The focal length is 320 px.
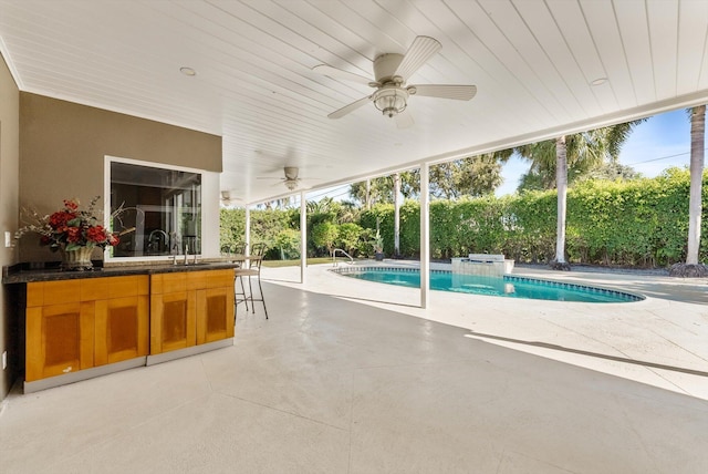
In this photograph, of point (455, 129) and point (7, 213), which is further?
point (455, 129)

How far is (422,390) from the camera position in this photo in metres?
2.51

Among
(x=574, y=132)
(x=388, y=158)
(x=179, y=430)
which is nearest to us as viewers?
(x=179, y=430)

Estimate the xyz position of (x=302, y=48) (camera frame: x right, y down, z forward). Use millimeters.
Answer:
(-372, -1363, 2340)

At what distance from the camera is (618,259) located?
975cm

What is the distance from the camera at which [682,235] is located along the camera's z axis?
8297mm

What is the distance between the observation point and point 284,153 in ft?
16.9

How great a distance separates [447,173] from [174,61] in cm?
1900

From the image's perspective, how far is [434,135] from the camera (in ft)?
14.1

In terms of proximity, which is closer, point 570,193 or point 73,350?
point 73,350

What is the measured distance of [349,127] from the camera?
400 centimetres

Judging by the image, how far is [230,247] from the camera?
12.1 metres

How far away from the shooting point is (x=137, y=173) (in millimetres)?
3672

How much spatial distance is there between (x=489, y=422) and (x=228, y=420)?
5.53ft

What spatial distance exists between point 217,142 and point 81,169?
59.5 inches

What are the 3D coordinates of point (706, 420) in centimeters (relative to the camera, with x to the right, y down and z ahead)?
(228, 119, 210)

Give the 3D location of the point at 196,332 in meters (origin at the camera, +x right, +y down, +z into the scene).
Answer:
(-1.61, 0.98, 3.32)

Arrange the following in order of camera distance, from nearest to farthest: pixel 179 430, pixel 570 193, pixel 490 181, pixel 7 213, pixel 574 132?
pixel 179 430 < pixel 7 213 < pixel 574 132 < pixel 570 193 < pixel 490 181

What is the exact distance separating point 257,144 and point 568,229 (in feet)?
32.9

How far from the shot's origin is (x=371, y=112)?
348 cm

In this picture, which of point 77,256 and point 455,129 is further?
point 455,129

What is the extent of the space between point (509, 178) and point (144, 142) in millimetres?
19171

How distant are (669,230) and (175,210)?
37.3ft
